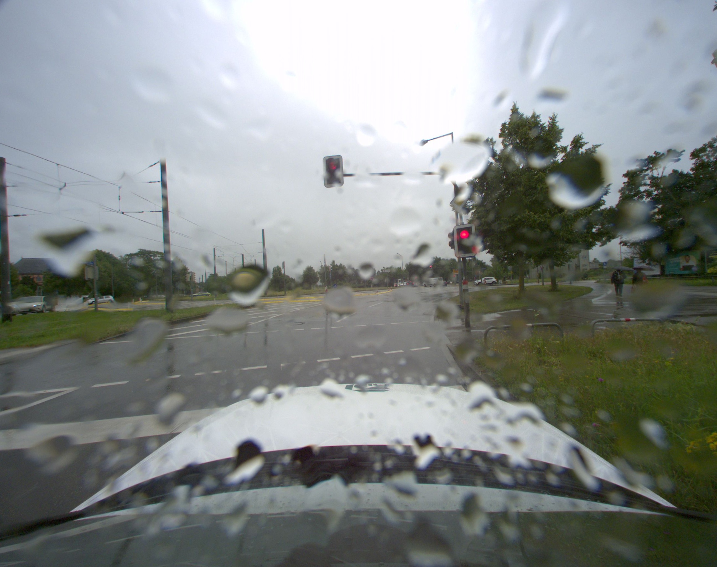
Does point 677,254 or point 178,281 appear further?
point 178,281

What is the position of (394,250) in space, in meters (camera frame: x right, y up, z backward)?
(5.22, 5.17, -45.52)

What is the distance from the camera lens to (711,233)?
2969 cm

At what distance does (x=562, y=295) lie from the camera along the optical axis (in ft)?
60.5

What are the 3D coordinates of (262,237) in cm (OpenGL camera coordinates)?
(-1318, 566, -3511)

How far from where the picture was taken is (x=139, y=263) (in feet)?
234

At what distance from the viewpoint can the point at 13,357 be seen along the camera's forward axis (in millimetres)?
6083

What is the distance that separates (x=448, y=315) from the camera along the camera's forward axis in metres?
10.9

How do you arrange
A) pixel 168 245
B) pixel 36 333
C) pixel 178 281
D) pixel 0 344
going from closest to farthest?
pixel 0 344 → pixel 36 333 → pixel 168 245 → pixel 178 281

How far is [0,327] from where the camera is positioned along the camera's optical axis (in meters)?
13.1

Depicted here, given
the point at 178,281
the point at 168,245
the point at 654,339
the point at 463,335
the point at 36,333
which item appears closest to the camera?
the point at 654,339

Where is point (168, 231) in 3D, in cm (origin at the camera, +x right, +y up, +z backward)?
(-1066, 272, -1465)

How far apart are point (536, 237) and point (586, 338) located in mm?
11165

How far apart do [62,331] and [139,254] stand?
3079 inches

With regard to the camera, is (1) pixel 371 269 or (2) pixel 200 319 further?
(1) pixel 371 269

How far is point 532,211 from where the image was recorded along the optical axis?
13.5 meters

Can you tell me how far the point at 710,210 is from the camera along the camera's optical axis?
29.8 m

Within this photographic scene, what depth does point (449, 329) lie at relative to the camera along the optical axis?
831 cm

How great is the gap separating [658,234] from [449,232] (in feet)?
138

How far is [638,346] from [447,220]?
5487 millimetres

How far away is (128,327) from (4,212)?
1347 centimetres

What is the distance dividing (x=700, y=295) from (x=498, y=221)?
9.81 metres

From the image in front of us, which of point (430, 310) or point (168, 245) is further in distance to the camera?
point (168, 245)
